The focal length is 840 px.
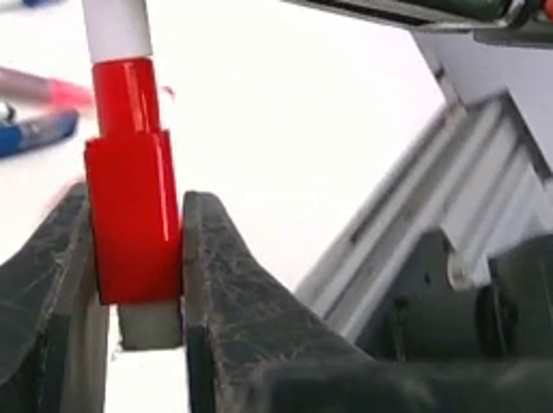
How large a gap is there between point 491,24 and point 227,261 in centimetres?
4.2

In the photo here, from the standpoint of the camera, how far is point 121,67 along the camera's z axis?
117 mm

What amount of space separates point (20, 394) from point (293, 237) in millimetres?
418

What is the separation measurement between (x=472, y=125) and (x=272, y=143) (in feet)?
0.90

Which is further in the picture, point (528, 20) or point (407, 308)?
point (407, 308)

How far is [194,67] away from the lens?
17.89 inches

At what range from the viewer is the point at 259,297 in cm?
9.6

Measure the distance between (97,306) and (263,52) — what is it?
40.7 cm

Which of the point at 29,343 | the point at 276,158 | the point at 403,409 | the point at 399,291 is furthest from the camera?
the point at 399,291

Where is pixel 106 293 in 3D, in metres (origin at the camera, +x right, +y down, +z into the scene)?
(-0.025, 0.013, 0.122)

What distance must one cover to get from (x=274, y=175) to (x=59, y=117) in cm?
15.6

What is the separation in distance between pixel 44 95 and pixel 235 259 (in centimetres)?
27.4

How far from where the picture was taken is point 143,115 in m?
0.12

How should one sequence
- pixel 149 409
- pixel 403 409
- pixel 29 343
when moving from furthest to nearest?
pixel 149 409 > pixel 29 343 > pixel 403 409

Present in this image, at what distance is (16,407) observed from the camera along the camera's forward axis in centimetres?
6.6

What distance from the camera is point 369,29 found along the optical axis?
0.62 metres

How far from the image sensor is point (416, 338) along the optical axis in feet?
1.65

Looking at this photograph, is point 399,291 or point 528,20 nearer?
point 528,20

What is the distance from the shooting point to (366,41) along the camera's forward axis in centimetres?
61.5

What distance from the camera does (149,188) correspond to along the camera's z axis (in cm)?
12.0

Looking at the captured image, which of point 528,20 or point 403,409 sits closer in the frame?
point 403,409

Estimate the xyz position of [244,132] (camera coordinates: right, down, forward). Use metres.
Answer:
(-0.019, -0.042, 0.475)

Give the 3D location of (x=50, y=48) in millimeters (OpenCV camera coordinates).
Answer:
(-105, -73, 378)
